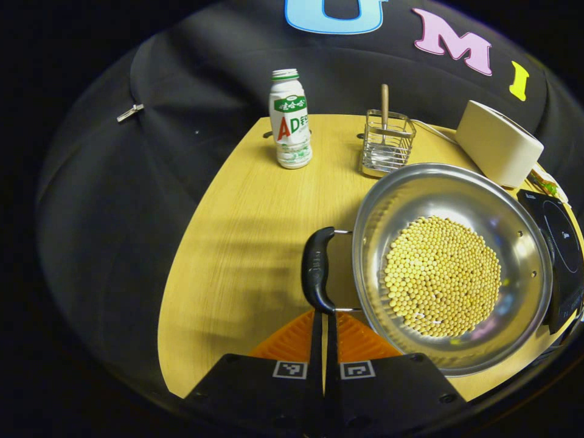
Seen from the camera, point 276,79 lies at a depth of 8.4in.
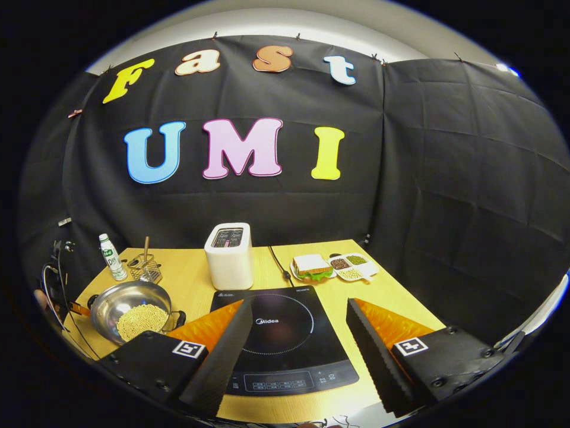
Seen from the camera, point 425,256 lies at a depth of 29.8in.
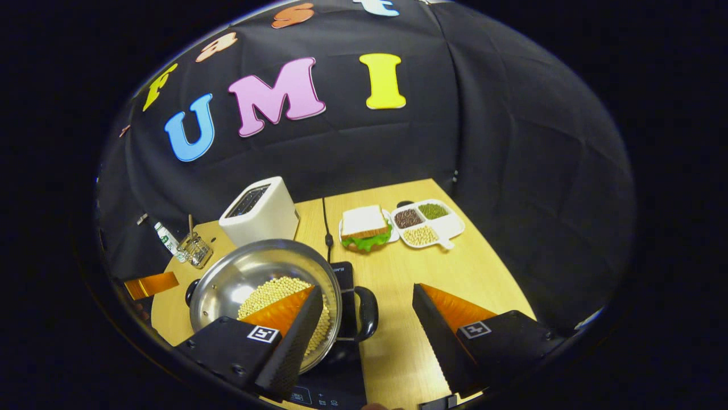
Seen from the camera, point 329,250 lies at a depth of 15.0in.
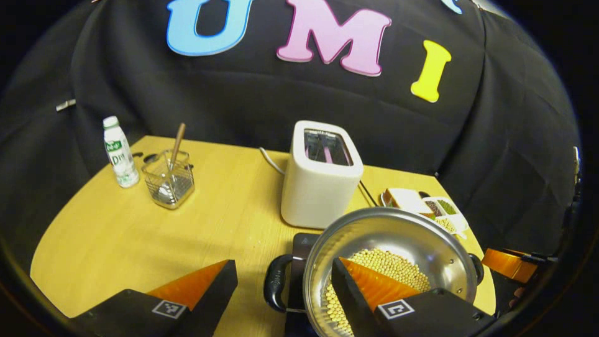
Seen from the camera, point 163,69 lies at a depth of 20.0in.
